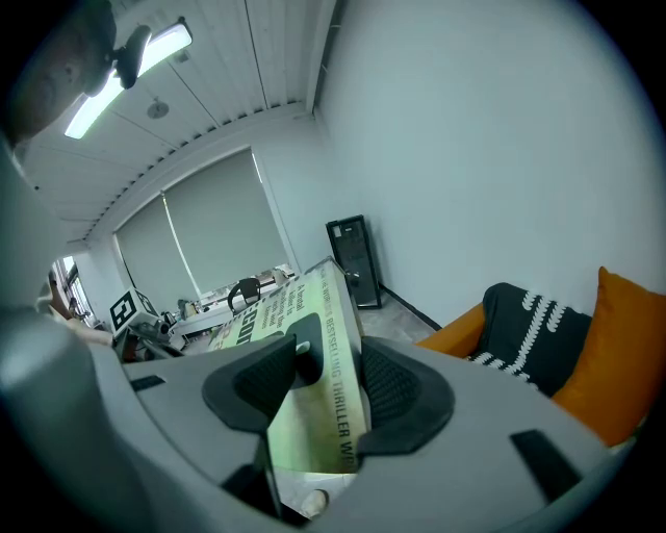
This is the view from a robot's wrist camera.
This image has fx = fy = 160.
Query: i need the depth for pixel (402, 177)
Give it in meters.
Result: Approx. 1.005 m
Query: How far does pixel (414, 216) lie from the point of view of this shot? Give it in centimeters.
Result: Approx. 103.3 cm
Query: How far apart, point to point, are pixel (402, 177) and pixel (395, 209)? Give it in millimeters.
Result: Approx. 283 mm
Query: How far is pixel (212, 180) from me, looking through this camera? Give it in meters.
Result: Approx. 1.988 m
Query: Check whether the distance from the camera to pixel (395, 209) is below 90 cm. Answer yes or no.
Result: No
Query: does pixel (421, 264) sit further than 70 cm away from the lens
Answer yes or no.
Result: Yes
